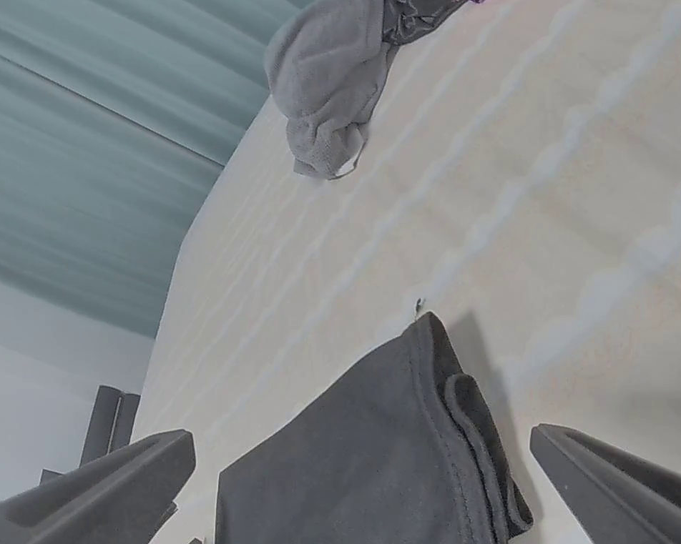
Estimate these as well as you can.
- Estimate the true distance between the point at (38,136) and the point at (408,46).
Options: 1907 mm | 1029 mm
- 1907 mm
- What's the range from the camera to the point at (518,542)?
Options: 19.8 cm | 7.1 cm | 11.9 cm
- 11.9 cm
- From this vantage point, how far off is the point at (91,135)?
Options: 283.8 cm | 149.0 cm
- 149.0 cm
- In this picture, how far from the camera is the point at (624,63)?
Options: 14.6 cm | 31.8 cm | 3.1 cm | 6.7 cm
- 14.6 cm
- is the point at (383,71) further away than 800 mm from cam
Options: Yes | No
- No
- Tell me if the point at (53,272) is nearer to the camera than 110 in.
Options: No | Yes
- Yes
